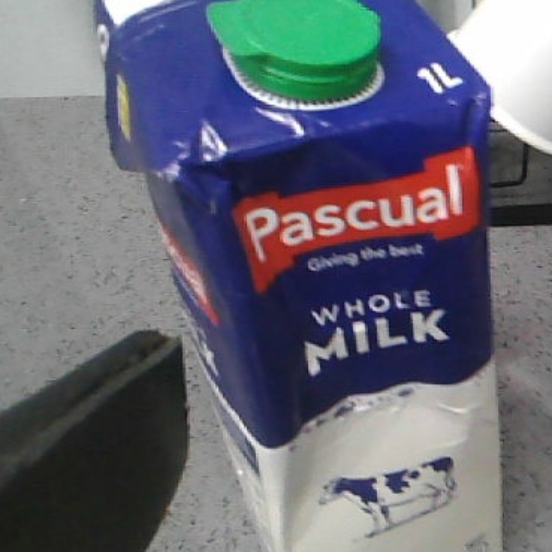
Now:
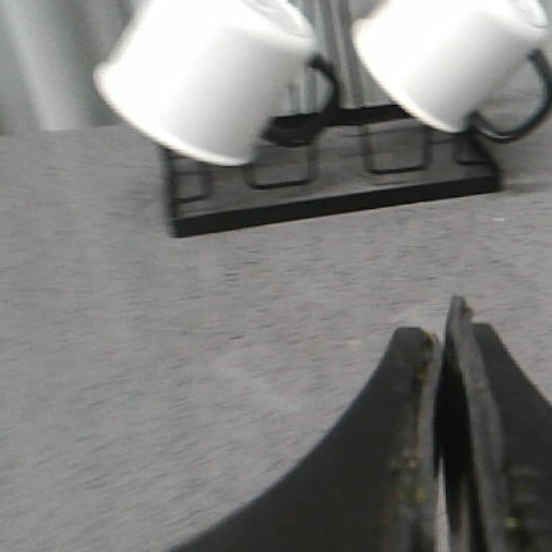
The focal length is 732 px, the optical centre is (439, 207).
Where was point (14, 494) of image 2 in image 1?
hidden
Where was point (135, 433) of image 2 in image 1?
hidden
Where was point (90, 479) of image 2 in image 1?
hidden
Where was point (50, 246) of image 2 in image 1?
hidden
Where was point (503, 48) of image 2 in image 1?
out of view
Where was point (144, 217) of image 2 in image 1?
hidden
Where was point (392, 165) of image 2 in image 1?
out of view
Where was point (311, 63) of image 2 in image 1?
out of view
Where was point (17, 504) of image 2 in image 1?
hidden
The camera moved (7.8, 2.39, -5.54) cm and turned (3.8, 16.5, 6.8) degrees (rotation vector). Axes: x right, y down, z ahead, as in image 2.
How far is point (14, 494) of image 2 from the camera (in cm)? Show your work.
Same point in image 1: hidden, so can't triangulate
Depth ≈ 31.3 cm
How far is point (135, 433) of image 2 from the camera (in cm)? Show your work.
Same point in image 1: hidden, so can't triangulate
Depth ≈ 34.3 cm
